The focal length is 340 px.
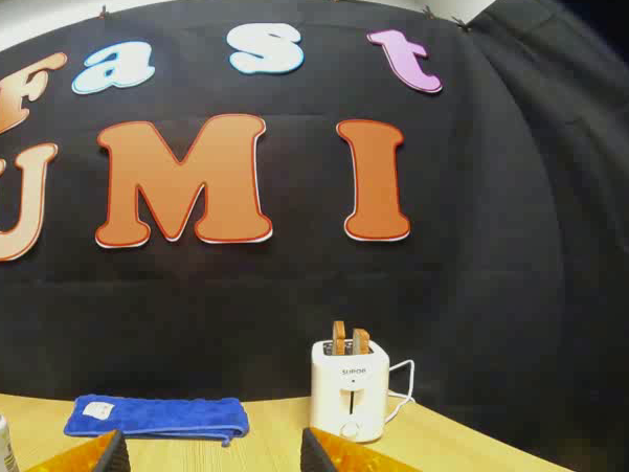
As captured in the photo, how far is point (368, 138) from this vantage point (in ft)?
2.583

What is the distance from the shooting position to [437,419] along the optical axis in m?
0.520

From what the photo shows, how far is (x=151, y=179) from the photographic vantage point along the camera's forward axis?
26.43 inches

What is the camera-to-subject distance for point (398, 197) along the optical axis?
2.587 feet

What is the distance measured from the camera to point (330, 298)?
731 millimetres

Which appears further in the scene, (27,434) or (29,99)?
(29,99)

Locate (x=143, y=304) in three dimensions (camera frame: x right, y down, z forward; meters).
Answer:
(-0.358, 0.161, 0.632)

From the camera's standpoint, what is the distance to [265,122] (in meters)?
0.752

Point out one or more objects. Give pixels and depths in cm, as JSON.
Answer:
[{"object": "blue cloth", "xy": [158, 419], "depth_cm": 47.7}, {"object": "toaster", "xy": [350, 390], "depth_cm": 46.6}]

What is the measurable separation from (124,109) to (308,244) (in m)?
0.579

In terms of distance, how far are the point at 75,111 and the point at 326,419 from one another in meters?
0.954

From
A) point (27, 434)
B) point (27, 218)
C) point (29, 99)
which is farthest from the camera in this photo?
point (29, 99)

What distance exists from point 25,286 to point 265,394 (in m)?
0.630

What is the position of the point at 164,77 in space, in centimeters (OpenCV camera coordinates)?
(-33.8, -48.3, 72.6)

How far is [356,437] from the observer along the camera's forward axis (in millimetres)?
448

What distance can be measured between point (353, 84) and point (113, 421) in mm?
1042

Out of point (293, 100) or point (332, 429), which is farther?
point (293, 100)

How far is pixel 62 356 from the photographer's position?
550mm
